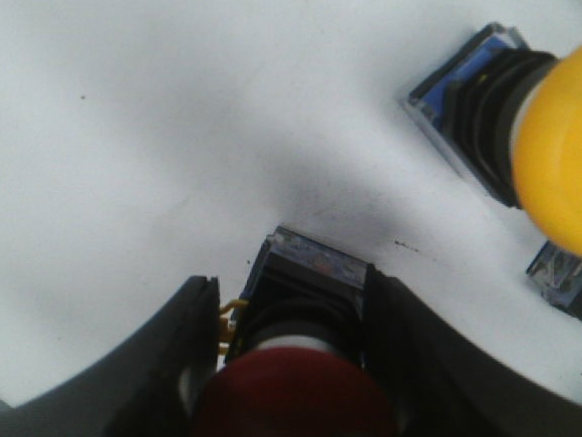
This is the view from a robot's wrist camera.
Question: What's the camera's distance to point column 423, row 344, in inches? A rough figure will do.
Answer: 4 inches

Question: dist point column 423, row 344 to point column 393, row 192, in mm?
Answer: 72 millimeters

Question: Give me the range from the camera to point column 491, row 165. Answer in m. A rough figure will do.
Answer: 0.11 meters

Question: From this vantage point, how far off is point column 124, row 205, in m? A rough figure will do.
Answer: 0.15 meters

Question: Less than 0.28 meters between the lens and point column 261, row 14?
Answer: yes

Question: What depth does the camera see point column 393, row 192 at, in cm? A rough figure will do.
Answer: 15 centimeters

